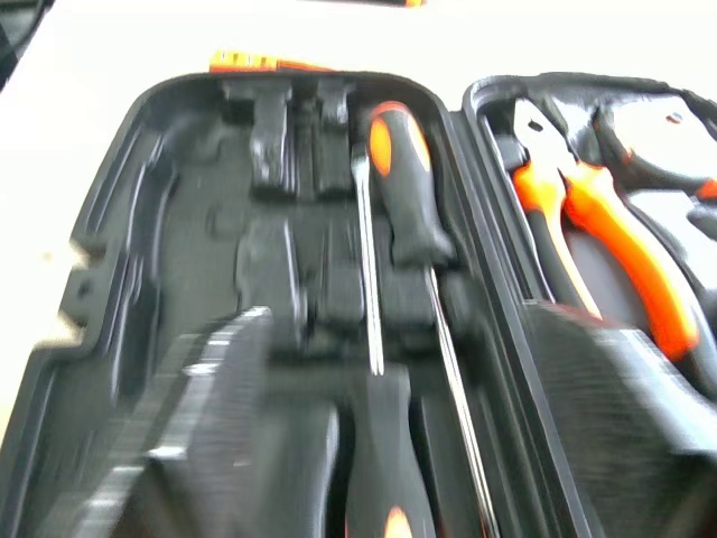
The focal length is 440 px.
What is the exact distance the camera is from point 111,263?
14.0 centimetres

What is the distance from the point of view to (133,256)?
0.15 metres

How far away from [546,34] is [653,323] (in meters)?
0.23

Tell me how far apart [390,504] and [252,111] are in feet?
0.56

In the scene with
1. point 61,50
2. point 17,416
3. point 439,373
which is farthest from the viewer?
point 61,50

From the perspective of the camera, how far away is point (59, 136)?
215mm

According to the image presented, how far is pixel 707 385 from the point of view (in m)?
0.14

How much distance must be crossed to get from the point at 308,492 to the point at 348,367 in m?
0.04

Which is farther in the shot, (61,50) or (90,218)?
(61,50)

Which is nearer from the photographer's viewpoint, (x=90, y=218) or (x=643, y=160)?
(x=90, y=218)

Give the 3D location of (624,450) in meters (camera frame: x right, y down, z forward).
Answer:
(0.041, 0.027, 0.065)

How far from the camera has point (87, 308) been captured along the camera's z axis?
13.1 cm

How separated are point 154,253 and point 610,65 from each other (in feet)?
0.93

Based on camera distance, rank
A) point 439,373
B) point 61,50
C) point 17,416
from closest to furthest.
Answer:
point 17,416 → point 439,373 → point 61,50

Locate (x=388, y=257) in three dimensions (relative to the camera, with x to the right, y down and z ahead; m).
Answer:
(0.013, -0.004, 0.161)

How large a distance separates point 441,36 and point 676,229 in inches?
7.56

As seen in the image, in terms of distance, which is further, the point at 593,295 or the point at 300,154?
the point at 300,154

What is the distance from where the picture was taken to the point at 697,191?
0.593 ft

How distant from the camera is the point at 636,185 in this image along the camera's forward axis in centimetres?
18.4

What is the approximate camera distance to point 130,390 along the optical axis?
0.420 feet

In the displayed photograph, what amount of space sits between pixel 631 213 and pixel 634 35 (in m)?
0.20

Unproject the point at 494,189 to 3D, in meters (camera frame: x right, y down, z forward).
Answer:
(0.055, -0.031, 0.170)

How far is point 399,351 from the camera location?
0.14 metres
